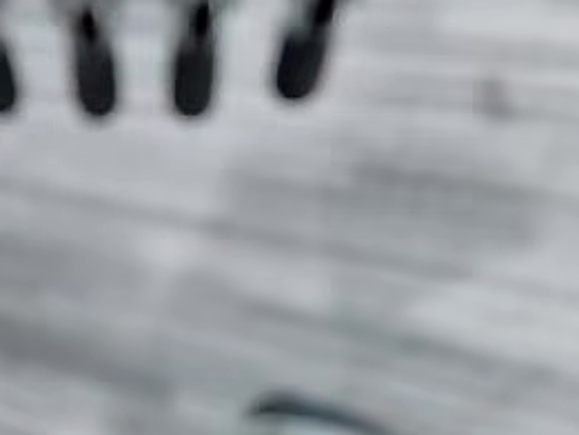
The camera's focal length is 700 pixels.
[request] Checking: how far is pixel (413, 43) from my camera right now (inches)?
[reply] 26.3 in
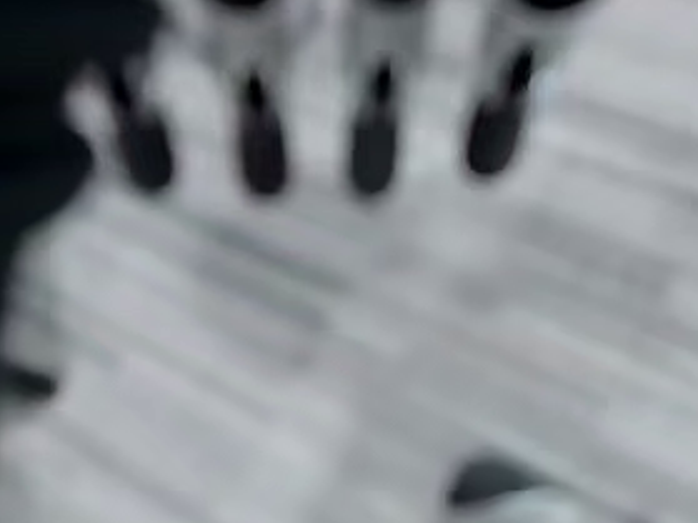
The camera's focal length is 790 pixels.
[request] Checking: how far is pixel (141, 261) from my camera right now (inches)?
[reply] 29.3 in
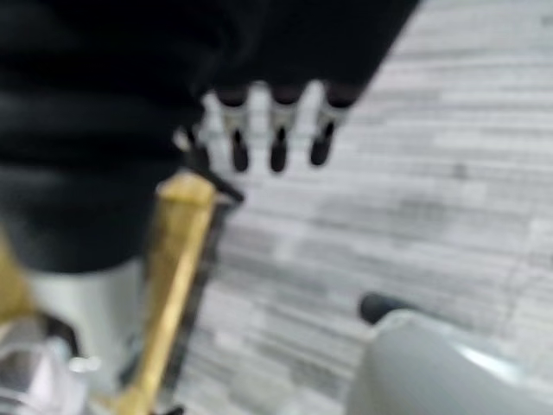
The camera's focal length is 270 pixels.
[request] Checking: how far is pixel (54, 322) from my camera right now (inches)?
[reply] 4.6 in
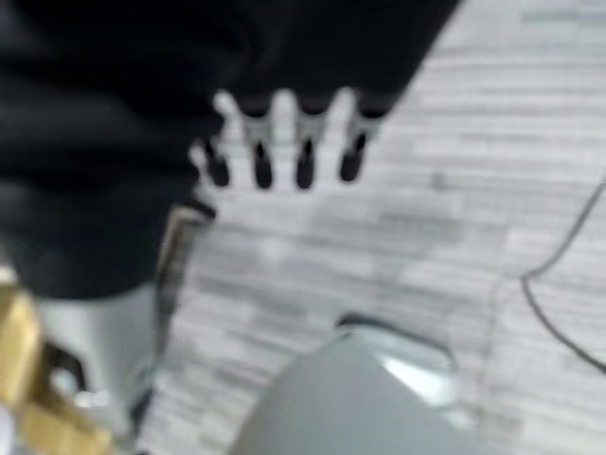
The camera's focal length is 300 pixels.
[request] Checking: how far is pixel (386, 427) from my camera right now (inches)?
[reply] 6.2 in
